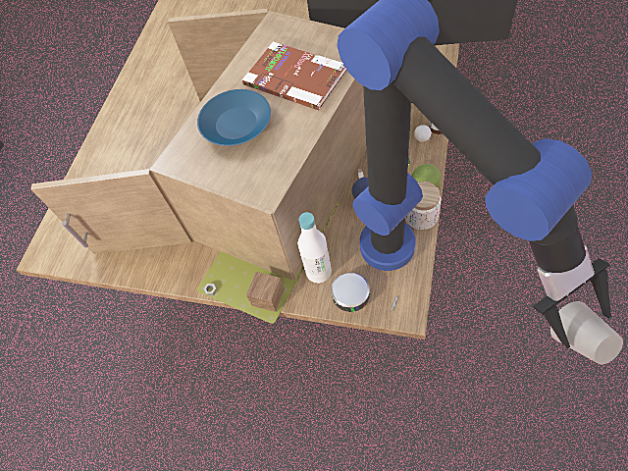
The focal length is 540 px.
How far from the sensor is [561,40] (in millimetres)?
2377

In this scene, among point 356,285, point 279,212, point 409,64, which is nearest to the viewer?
point 409,64

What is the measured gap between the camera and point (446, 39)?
1411 mm

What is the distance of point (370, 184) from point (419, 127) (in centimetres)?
43.9

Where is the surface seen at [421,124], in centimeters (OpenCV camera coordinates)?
(28.8, -29.8, 145.6)

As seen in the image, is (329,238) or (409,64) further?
(329,238)

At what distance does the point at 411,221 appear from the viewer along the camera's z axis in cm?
127.3

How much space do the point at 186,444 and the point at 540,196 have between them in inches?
54.77

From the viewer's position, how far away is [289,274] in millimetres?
1235

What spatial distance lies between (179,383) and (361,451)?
2.071 feet

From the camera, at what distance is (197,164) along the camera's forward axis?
109.8cm

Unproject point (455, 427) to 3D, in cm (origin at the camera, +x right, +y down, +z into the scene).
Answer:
(42.4, 57.3, 162.6)

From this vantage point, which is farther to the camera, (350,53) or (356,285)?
(356,285)

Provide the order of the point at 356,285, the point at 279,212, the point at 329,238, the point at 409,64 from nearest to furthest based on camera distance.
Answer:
the point at 409,64
the point at 279,212
the point at 356,285
the point at 329,238

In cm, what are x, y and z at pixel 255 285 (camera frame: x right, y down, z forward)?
(-12.9, 10.9, 119.9)

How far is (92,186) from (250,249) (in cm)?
35.6

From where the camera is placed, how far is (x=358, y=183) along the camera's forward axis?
130.4cm

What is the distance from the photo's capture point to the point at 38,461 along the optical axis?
1.713 m

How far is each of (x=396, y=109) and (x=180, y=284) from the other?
0.710 m

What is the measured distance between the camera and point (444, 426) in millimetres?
1631

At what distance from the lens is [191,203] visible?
115.2 cm

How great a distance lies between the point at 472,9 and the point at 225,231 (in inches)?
31.85

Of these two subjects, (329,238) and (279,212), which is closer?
(279,212)
